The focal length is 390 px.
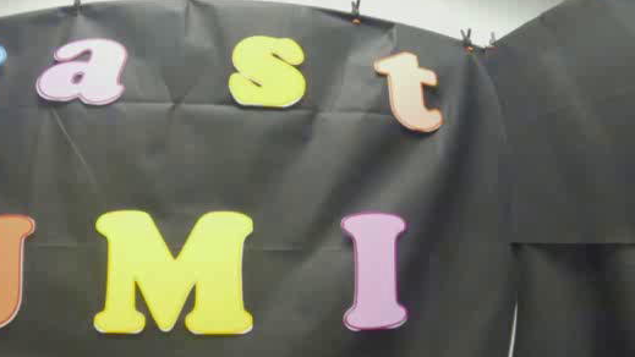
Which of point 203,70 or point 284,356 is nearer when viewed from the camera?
point 284,356

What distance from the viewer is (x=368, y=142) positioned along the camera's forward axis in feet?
3.22

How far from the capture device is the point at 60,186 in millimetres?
762

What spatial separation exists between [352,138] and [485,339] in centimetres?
66.7

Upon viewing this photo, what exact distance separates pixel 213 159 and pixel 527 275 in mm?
869

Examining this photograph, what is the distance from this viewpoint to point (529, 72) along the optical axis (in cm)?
100.8

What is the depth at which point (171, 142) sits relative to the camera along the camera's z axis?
0.87 m

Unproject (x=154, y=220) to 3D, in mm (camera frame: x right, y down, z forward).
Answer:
(-354, 97, 809)

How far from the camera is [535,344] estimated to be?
825 millimetres

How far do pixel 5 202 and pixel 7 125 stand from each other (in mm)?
239

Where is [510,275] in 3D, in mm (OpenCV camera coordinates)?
(537, 256, 948)

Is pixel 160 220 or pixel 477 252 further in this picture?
pixel 477 252

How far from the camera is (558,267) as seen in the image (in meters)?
0.84

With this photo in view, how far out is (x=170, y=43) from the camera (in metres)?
0.94

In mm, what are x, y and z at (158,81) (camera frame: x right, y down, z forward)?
(-372, -299, 906)

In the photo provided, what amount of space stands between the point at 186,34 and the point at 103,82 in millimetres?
261

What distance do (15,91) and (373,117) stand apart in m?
0.93

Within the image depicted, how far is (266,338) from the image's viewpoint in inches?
30.36

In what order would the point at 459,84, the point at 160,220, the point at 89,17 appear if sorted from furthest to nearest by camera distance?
the point at 459,84
the point at 89,17
the point at 160,220

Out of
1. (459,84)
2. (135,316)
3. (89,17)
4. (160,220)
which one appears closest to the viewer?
(135,316)

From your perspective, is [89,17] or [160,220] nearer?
[160,220]

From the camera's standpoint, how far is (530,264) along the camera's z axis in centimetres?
92.7

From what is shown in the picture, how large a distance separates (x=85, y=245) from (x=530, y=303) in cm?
111.0
